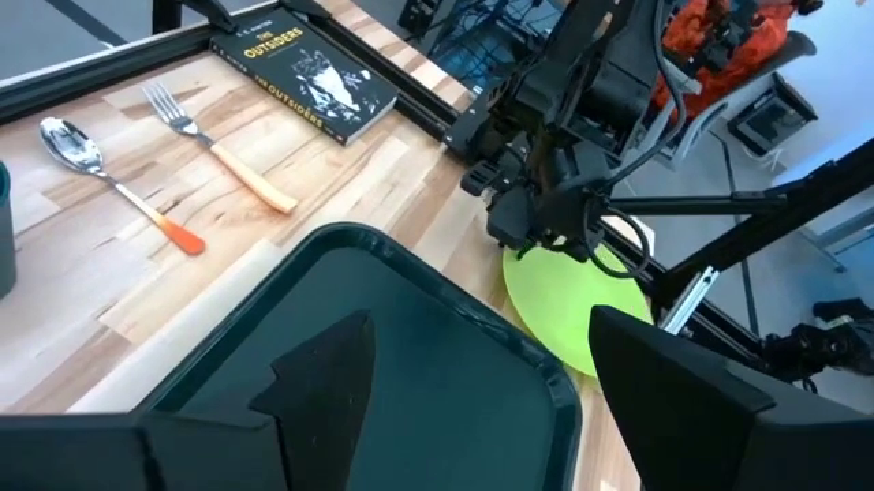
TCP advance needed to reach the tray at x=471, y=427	252 millimetres
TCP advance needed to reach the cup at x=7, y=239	174 millimetres
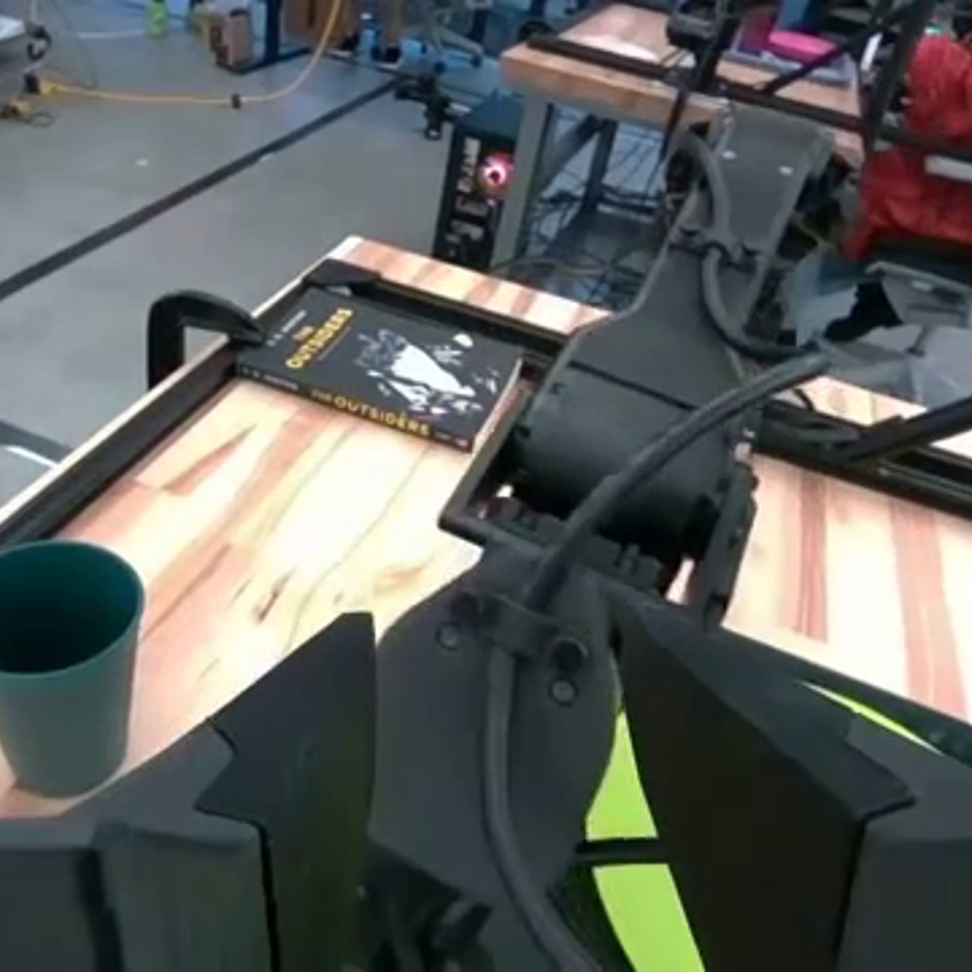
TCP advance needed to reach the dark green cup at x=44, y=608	274 millimetres
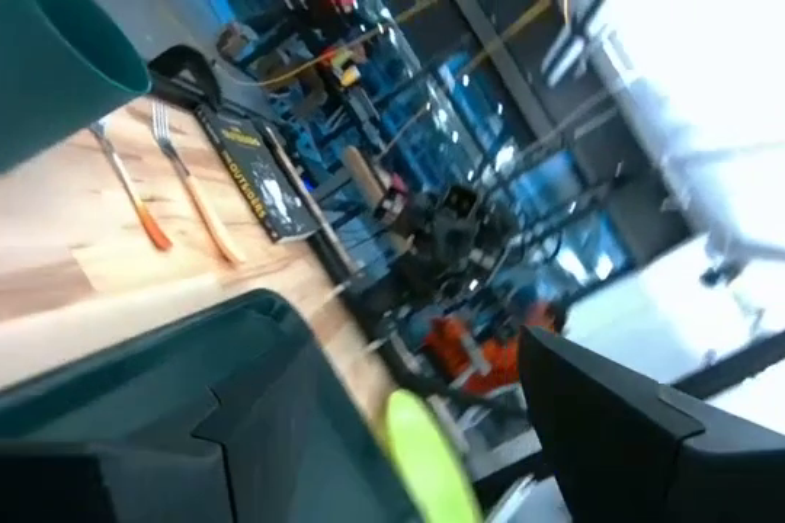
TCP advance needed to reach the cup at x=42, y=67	156 millimetres
